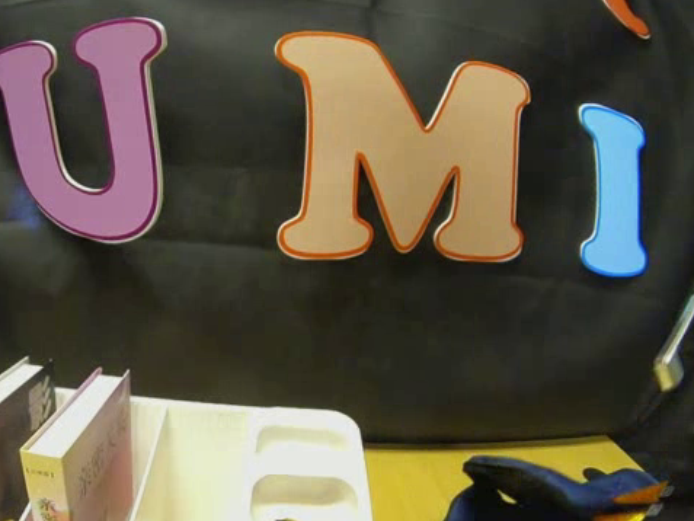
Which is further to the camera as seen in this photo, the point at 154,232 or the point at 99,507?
the point at 154,232

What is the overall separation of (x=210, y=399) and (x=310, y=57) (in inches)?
20.59

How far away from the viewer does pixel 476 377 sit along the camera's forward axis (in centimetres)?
66.8

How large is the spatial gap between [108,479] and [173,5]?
590mm

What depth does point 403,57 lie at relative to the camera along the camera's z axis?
0.53 meters

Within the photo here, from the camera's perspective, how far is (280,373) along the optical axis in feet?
2.00

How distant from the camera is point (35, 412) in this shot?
301 millimetres

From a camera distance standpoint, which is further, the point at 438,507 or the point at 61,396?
the point at 438,507

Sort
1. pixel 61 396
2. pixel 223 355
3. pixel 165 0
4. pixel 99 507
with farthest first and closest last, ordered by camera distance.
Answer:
pixel 223 355, pixel 165 0, pixel 61 396, pixel 99 507

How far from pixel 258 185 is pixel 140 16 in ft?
0.94

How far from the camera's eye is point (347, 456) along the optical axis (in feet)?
1.22

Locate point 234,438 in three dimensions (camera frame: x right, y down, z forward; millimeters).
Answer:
(-100, 196, 412)

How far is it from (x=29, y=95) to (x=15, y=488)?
0.52m

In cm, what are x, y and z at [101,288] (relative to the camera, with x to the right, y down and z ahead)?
(-31.6, 3.7, 54.1)

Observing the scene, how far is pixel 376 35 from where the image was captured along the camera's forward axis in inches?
20.66

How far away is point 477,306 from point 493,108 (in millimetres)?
294

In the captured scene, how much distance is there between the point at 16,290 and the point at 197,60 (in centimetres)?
43.1

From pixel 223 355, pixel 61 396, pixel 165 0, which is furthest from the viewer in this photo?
pixel 223 355

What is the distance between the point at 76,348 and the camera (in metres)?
0.56

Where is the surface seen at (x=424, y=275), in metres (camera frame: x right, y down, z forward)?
(0.101, 0.019, 0.600)

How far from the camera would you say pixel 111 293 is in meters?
0.55

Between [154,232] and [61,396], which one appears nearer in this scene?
[61,396]

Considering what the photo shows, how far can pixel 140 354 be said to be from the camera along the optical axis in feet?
1.88
